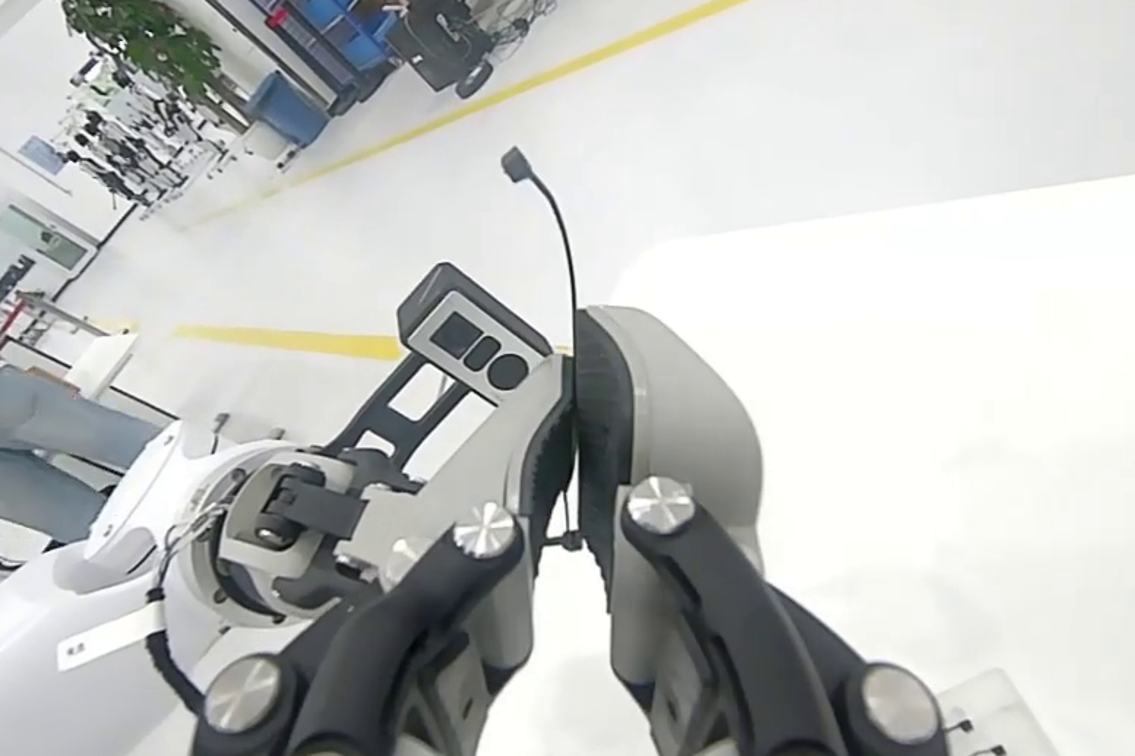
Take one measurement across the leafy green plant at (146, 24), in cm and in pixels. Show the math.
Actual size ≈ 53.4 cm
Opposite edges: (123, 64), (160, 2)
Size in pixels = √((160 - 123)² + (64 - 2)²) = 72 px
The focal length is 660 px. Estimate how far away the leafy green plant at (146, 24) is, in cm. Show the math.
Depth = focal length · actual size / size in pixels = 660 · 53.4 / 72 = 489.5 cm
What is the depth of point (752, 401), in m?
0.46
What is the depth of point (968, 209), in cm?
45.0
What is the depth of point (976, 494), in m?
0.34
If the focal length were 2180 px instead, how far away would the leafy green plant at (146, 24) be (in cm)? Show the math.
Depth = focal length · actual size / size in pixels = 2180 · 53.4 / 72 = 1616.8 cm
